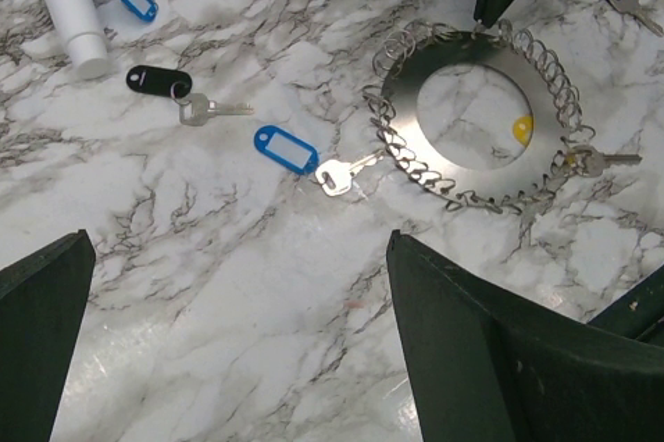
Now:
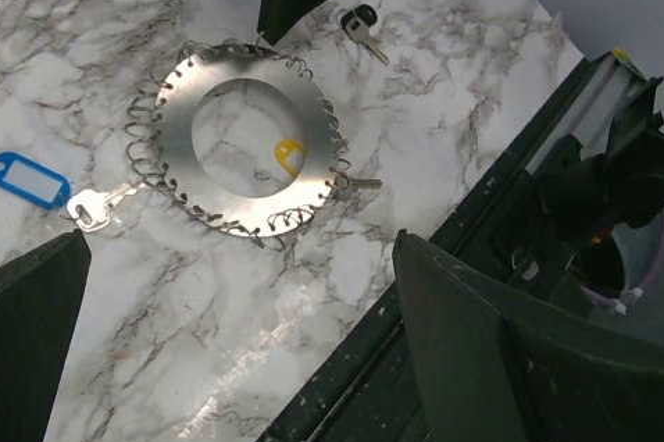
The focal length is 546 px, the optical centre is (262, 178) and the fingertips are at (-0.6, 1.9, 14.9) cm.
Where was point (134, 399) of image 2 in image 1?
[364, 344]
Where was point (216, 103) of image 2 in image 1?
[455, 82]
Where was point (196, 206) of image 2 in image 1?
[428, 179]
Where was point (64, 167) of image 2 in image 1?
[314, 139]
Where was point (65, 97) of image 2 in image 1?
[317, 79]
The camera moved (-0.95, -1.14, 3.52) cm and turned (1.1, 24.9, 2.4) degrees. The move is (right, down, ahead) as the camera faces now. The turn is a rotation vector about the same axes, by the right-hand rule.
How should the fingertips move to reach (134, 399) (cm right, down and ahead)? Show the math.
Match in image 1: (364, 344)
Lens distortion: small
Corrected for the turn = (364, 344) rotated by (-1.1, -24.9, -2.4) degrees = (130, 358)
Disparity in y = 358 − 399 = -41 px
Pixels from centre = 358 − 178 = 180 px
Depth = (focal length × move down − pixels from centre × move ahead) / disparity = (546 × (-1.14) − 180 × 3.52) / (-41) = (-622.44 − 633.6) / (-41) = -1256.04 / (-41) = 30.6 cm
Right of the camera = (x − centre x) × depth / focal length = (134 − 262) × 30.6 / 546 = -7.2 cm
Down from the camera = (y − centre y) × depth / focal length = (399 − 178) × 30.6 / 546 = 12.4 cm
From the fingertips = (right, down, depth) − fingertips = (-7.2, 12.4, 30.6) − (-0.6, 1.9, 14.9) = (-6.6, 10.5, 15.7) cm
Between the fingers? no
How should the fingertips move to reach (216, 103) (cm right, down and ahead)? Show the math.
Match in image 1: (455, 82)
Lens distortion: small, but the shift is too small to rely on once the turn is undone
Estimated depth ≈ 39.8 cm
Right of the camera = (x − centre x) × depth / focal length = (216 − 262) × 39.8 / 546 = -3.4 cm
Down from the camera = (y − centre y) × depth / focal length = (103 − 178) × 39.8 / 546 = -5.5 cm
From the fingertips = (right, down, depth) − fingertips = (-3.4, -5.5, 39.8) − (-0.6, 1.9, 14.9) = (-2.8, -7.4, 24.9) cm
Between the fingers? no
